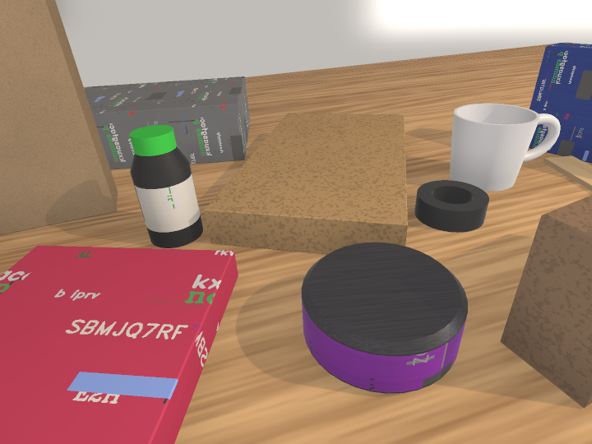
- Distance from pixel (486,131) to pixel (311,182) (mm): 156
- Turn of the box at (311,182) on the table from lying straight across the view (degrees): 77
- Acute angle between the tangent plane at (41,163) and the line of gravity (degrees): 0
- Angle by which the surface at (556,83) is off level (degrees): 90
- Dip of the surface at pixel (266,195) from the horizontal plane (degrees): 0
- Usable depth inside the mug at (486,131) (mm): 58
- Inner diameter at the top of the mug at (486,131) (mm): 65
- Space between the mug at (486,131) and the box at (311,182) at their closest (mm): 43
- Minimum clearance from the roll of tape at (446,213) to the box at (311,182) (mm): 10
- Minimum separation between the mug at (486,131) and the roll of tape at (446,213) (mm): 28
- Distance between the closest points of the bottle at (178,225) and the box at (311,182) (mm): 13
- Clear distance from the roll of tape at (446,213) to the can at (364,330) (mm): 79
